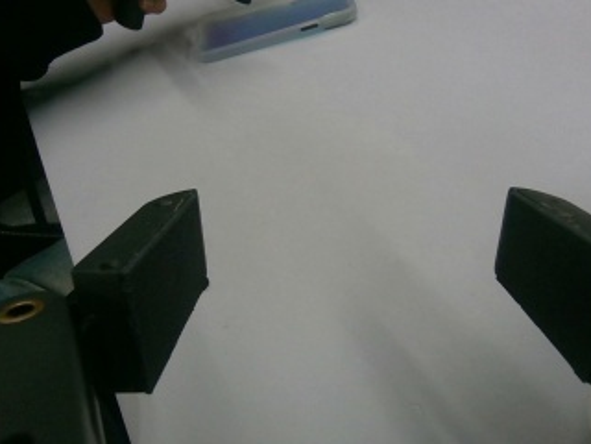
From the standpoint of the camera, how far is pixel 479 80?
254 millimetres

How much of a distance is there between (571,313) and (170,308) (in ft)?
0.268

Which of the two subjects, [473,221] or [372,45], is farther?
[372,45]

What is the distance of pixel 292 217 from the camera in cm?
22.5

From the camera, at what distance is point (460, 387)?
0.149 meters

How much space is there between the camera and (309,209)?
0.226m

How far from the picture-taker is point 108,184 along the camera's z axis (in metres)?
0.289

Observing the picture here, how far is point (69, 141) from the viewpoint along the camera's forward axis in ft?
1.111

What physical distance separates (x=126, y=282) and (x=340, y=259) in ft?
0.463

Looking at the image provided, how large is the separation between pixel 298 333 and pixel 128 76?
0.314 meters

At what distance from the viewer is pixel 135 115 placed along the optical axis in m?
0.336

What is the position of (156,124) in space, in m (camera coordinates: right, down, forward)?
(-0.108, -0.076, 0.320)

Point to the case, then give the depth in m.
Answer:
(277, 26), 0.362 m

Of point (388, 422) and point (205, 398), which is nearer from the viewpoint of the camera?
point (388, 422)

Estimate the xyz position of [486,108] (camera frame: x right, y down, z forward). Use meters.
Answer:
(0.117, -0.069, 0.237)

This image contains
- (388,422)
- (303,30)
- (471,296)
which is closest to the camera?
(388,422)

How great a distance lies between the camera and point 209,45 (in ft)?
1.243

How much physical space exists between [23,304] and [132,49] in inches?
16.23
